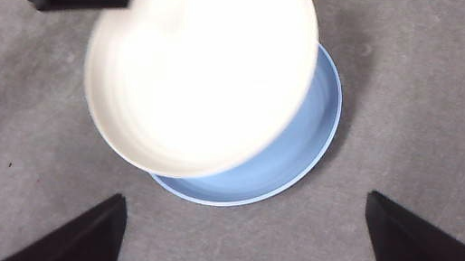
Give the depth of the white plate at pixel x=199, y=72 relative to the camera.
Answer: 34.2 cm
Which way should the end effector shift to line up with the white plate at pixel x=199, y=72, left or right?
Answer: Left
would 50 cm of forward travel leave the gripper short of the blue plate at pixel x=298, y=149
Answer: No
How much left-right adjustment before the fingers are lined up with the blue plate at pixel x=298, y=149?
Answer: 4.6 cm to the right
